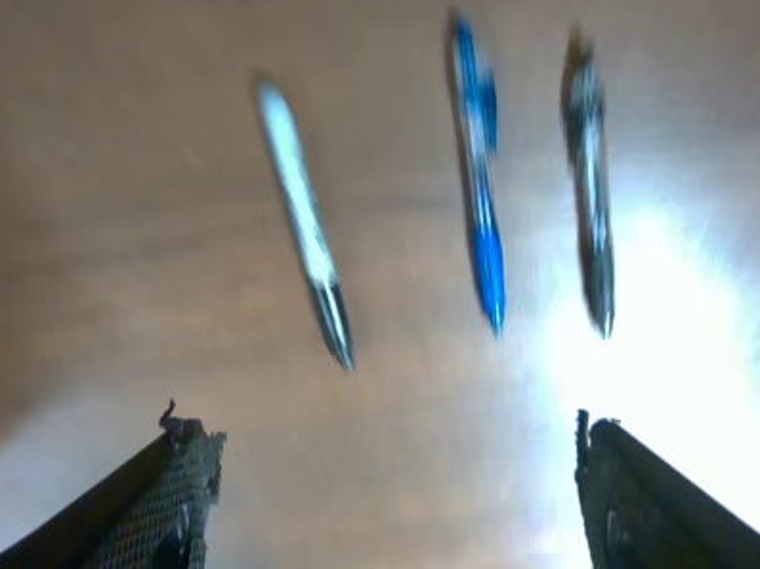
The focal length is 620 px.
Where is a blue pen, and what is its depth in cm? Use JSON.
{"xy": [474, 79], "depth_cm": 26.1}
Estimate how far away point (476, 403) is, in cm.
33.1
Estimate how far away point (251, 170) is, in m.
0.28
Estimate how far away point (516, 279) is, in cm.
30.3
